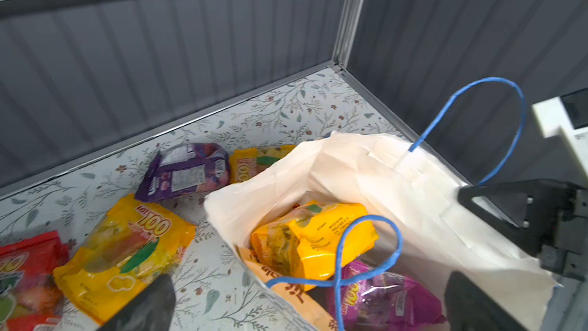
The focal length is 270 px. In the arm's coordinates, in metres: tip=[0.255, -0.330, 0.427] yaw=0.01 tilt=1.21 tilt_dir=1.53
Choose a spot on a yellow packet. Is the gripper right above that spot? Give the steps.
Yellow packet: at (315, 239)
Going straight down, the gripper lands: below the image
Offset right in the image ≈ 0.042 m
Offset up in the image ≈ 0.122 m
Image right, in the arm's axes = (cos(yaw), sin(yaw)) = (cos(0.01), sin(0.01)) = (1.000, 0.010)
Image up, in the arm's axes = (-sin(yaw), cos(yaw)) = (-0.010, 1.000)
Move = offset right · image right + offset up · image up = 0.042 · (1.000, 0.010) + 0.122 · (-0.010, 1.000) = (0.041, 0.122) m
Goal = tip + move = (0.255, -0.330) + (0.041, 0.122) = (0.296, -0.208) m
Distance to move = √(0.041² + 0.122²) = 0.129 m
Lined up (within 0.02 m)? 0.129 ≥ 0.02, so no
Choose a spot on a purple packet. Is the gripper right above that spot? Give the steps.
Purple packet: at (383, 302)
Going straight down, the gripper lands: below the image
Offset right in the image ≈ 0.150 m
Offset up in the image ≈ 0.071 m
Image right, in the arm's axes = (cos(yaw), sin(yaw)) = (cos(0.01), sin(0.01)) = (1.000, 0.010)
Image up, in the arm's axes = (-sin(yaw), cos(yaw)) = (-0.010, 1.000)
Move = offset right · image right + offset up · image up = 0.150 · (1.000, 0.010) + 0.071 · (-0.010, 1.000) = (0.149, 0.072) m
Goal = tip + move = (0.255, -0.330) + (0.149, 0.072) = (0.404, -0.258) m
Distance to move = √(0.149² + 0.072²) = 0.165 m
Lined up (within 0.02 m)? 0.165 ≥ 0.02, so no
